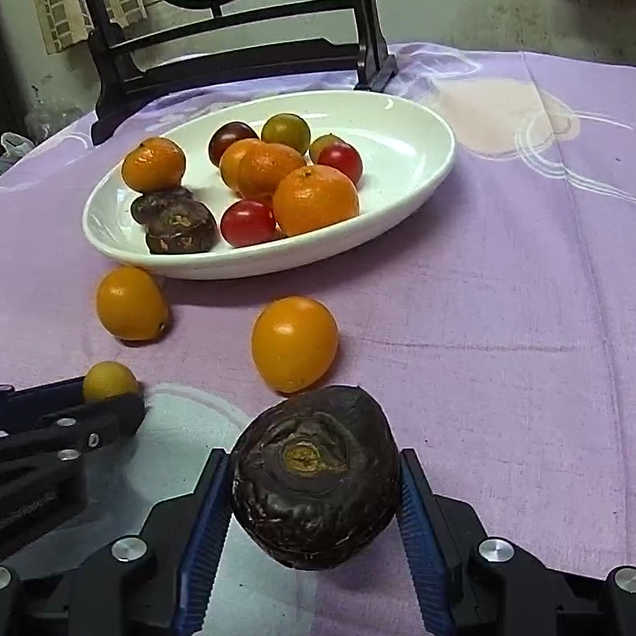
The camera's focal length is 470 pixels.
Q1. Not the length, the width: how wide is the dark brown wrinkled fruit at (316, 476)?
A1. 4.3 cm.

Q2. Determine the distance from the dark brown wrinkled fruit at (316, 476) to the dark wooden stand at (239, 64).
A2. 51.5 cm.

